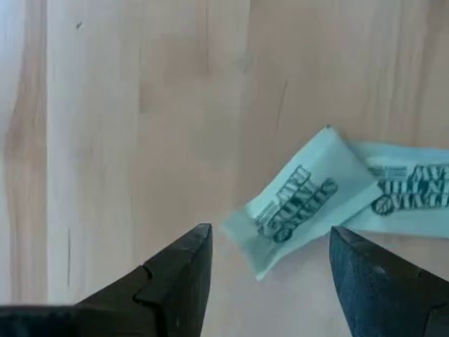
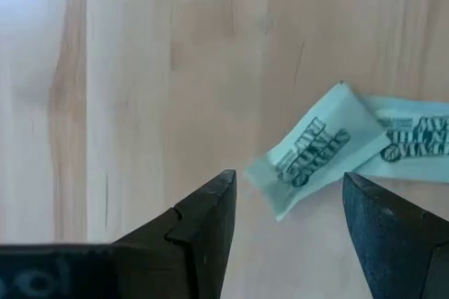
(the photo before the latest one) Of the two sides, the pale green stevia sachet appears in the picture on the right.
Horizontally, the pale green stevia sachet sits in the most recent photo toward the right.
